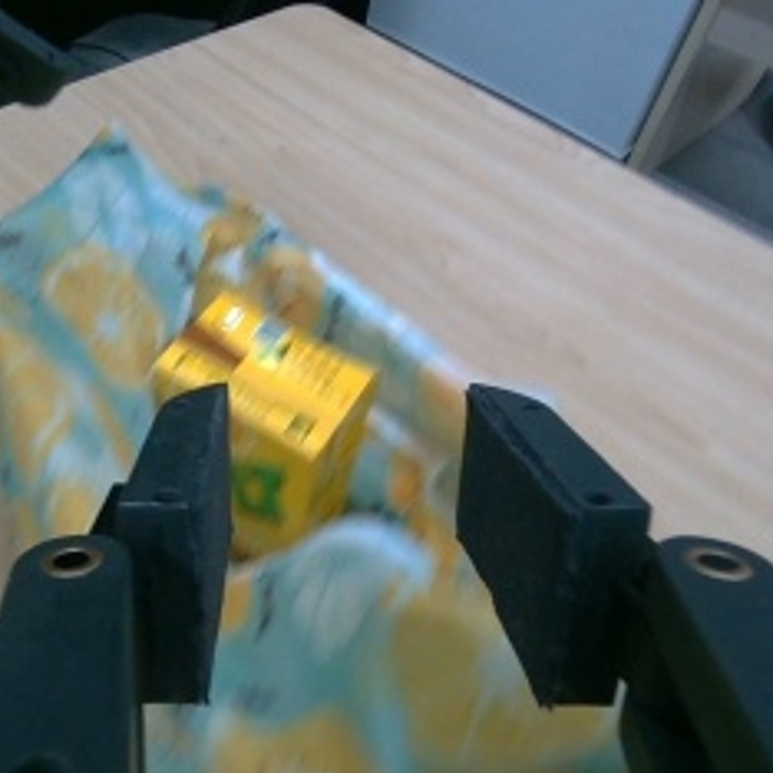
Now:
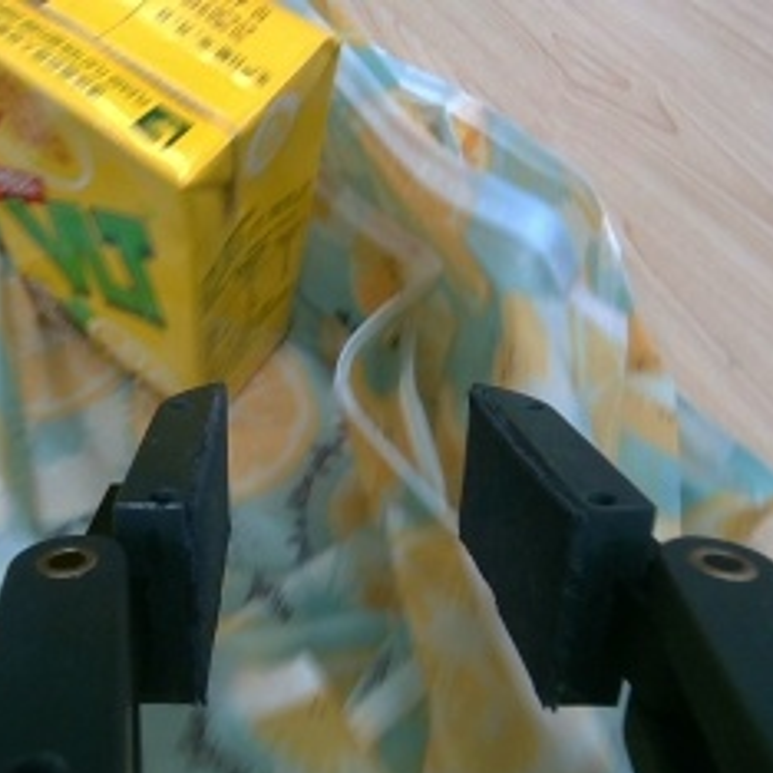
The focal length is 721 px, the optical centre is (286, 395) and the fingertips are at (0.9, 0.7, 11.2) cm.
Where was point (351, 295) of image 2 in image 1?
[385, 495]
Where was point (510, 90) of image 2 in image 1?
[471, 346]
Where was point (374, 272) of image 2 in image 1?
[404, 478]
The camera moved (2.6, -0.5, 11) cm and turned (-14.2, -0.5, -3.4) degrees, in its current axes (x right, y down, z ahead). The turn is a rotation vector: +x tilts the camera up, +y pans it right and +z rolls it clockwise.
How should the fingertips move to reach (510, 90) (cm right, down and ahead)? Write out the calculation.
Same point in image 1: (471, 346)
Lens distortion: small
With the camera's turn undone = (471, 346) rotated by (14.2, 0.5, 3.4) degrees = (495, 171)
Disparity in y = 171 − 90 = 81 px
Pixels from centre = 171 − 395 = -224 px
Depth = (focal length × move down − pixels from centre × move ahead) / disparity = (721 × (-0.5) − (-224) × 11) / 81 = (-360.5 − (-2464)) / 81 = 2103.5 / 81 = 26.0 cm
Right of the camera = (x − centre x) × depth / focal length = (510 − 286) × 26.0 / 721 = 8.1 cm
Down from the camera = (y − centre y) × depth / focal length = (90 − 395) × 26.0 / 721 = -11.0 cm
Offset = (right, down, depth) − fingertips = (8.1, -11.0, 26.0) − (0.9, 0.7, 11.2) = (7.2, -11.7, 14.8) cm
Between the fingers? no
